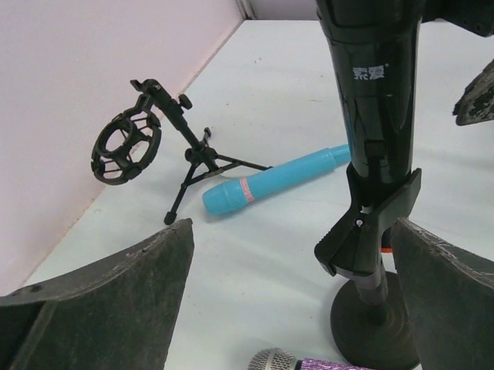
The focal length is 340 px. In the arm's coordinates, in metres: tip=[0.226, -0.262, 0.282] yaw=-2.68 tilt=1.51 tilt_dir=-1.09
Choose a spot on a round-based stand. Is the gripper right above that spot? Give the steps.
Round-based stand: pixel (374, 343)
Going straight down, the gripper lands at: (361, 343)
Error right in the image ≈ 0.013 m
Error up in the image ≈ 0.000 m
Image right, in the arm's axes = (cos(yaw), sin(yaw)) = (cos(-2.68), sin(-2.68)) = (-0.895, -0.445)
Image up, in the arm's axes = (-sin(yaw), cos(yaw)) = (0.445, -0.895)
Move = error right × image right + error up × image up = 0.013 × (-0.895, -0.445) + 0.000 × (0.445, -0.895) = (-0.012, -0.006) m
Target = tip + move = (0.226, -0.262) + (-0.012, -0.006) = (0.214, -0.268) m
Length of the move = √((-0.012)² + (-0.006)²) = 0.013 m
Lined up (within 0.02 m)? 0.013 < 0.02, so yes
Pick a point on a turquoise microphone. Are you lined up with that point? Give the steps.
Turquoise microphone: pixel (225, 198)
Going straight down, the gripper lands at: (361, 343)
Error right in the image ≈ -0.168 m
Error up in the image ≈ 0.197 m
Image right, in the arm's axes = (cos(yaw), sin(yaw)) = (cos(-2.68), sin(-2.68)) = (-0.895, -0.445)
Image up, in the arm's axes = (-sin(yaw), cos(yaw)) = (0.445, -0.895)
Move = error right × image right + error up × image up = -0.168 × (-0.895, -0.445) + 0.197 × (0.445, -0.895) = (0.238, -0.102) m
Target = tip + move = (0.226, -0.262) + (0.238, -0.102) = (0.464, -0.364) m
Length of the move = √(0.238² + (-0.102)²) = 0.259 m
Lined up (within 0.02 m)? 0.259 ≥ 0.02, so no
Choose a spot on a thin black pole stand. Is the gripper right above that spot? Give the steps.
Thin black pole stand: pixel (202, 155)
Going straight down, the gripper lands at: (361, 343)
Error right in the image ≈ -0.203 m
Error up in the image ≈ 0.266 m
Image right, in the arm's axes = (cos(yaw), sin(yaw)) = (cos(-2.68), sin(-2.68)) = (-0.895, -0.445)
Image up, in the arm's axes = (-sin(yaw), cos(yaw)) = (0.445, -0.895)
Move = error right × image right + error up × image up = -0.203 × (-0.895, -0.445) + 0.266 × (0.445, -0.895) = (0.300, -0.148) m
Target = tip + move = (0.226, -0.262) + (0.300, -0.148) = (0.526, -0.410) m
Length of the move = √(0.300² + (-0.148)²) = 0.335 m
Lined up (within 0.02 m)? 0.335 ≥ 0.02, so no
